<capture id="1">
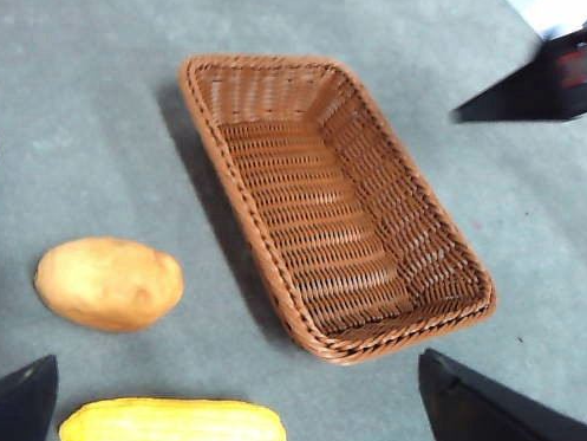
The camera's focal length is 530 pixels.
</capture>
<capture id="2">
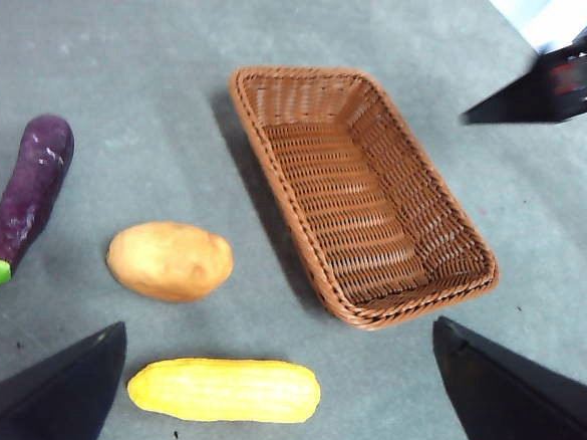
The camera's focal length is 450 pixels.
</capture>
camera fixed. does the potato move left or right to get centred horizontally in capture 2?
right
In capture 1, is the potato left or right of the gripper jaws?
left
